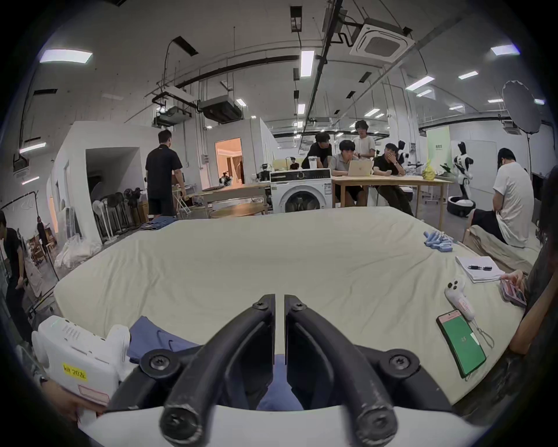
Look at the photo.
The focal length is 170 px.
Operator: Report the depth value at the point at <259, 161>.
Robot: ~613.7 cm.
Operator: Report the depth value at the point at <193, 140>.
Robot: ~523.4 cm.
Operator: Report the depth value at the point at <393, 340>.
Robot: ~20.4 cm.
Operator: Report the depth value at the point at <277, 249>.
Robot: ~62.0 cm.
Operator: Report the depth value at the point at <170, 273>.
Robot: ~48.7 cm.
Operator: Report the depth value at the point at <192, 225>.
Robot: ~104.5 cm.
